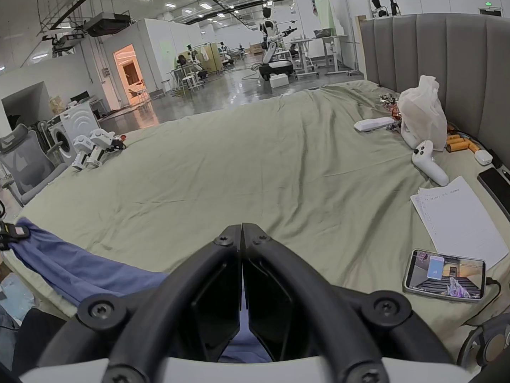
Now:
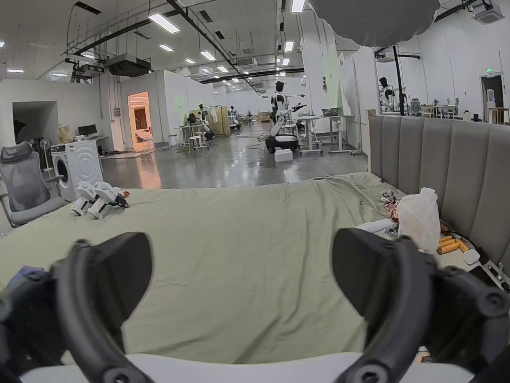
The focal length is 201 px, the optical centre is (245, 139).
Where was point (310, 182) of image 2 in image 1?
[304, 92]
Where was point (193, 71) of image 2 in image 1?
[176, 14]
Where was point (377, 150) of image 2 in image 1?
[372, 56]
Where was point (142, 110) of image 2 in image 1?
[131, 64]
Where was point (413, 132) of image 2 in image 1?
[406, 30]
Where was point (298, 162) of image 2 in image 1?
[294, 86]
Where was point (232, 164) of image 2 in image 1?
[229, 96]
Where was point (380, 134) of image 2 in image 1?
[372, 39]
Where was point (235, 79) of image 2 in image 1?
[220, 14]
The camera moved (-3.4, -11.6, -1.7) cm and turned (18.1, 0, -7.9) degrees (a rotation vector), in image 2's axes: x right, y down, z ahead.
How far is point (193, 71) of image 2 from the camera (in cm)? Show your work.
Match in image 1: (176, 14)
Lens distortion: too large to triangulate
Estimated depth ≈ 759.0 cm
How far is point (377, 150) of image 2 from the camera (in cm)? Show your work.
Match in image 1: (372, 56)
Lens distortion: too large to triangulate
Estimated depth ≈ 96.3 cm
